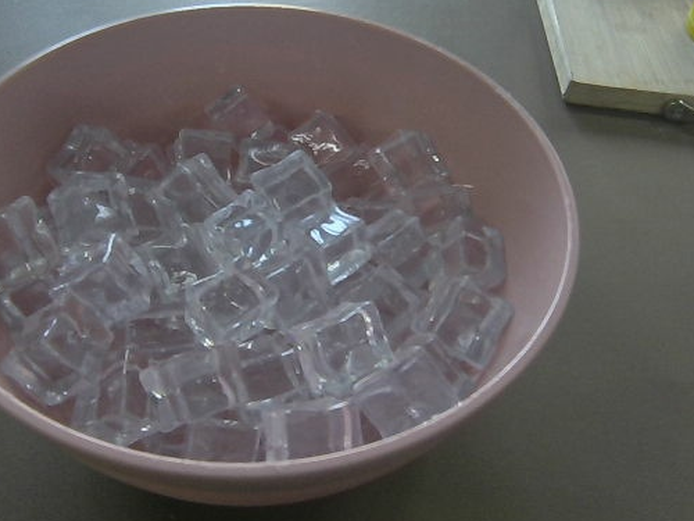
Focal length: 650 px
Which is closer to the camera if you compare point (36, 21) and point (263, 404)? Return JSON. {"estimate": "point (263, 404)"}
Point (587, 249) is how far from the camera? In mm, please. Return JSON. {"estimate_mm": 326}
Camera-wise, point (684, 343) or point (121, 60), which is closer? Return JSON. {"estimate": "point (121, 60)"}
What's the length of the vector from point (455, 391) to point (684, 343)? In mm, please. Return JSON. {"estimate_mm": 153}
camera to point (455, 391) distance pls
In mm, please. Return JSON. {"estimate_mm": 197}
